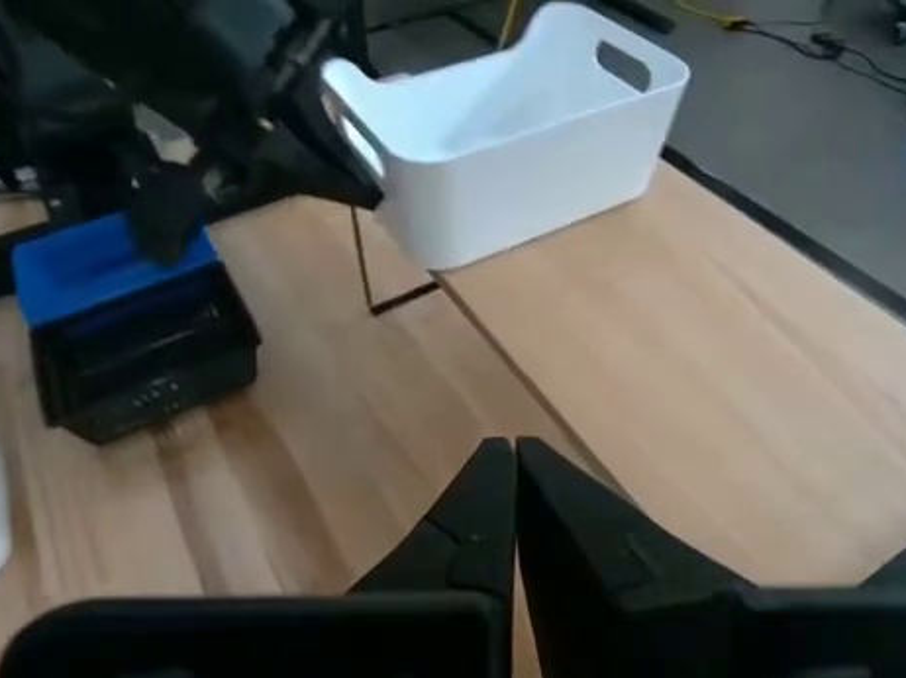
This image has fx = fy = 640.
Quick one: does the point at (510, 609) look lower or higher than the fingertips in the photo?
Lower
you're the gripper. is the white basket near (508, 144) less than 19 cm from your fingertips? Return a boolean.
False
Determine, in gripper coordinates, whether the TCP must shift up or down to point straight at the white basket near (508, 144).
Up
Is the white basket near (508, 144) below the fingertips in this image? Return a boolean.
False
